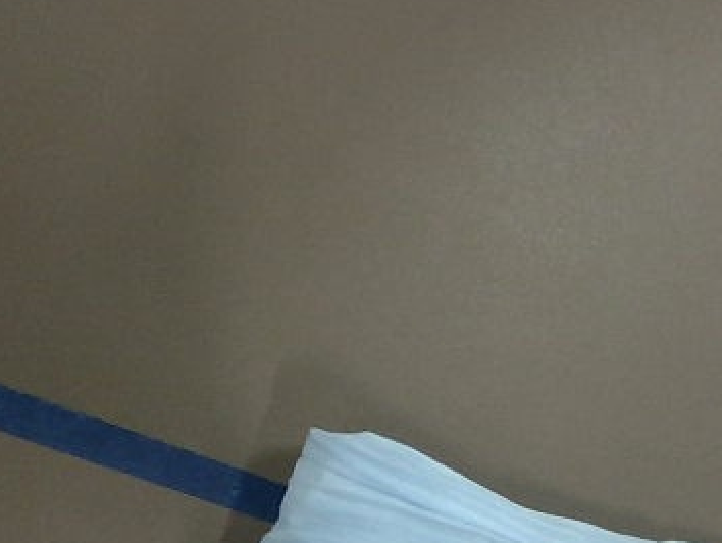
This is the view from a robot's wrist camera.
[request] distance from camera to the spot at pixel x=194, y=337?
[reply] 9 inches
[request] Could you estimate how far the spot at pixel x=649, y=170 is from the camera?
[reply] 11 inches
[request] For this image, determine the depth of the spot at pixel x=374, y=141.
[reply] 10 inches
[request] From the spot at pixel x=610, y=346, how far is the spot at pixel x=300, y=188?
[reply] 4 inches
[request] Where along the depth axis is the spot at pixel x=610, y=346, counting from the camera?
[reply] 11 inches
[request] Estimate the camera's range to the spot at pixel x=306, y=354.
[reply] 10 inches
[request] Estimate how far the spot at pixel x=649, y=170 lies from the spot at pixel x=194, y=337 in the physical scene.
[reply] 6 inches
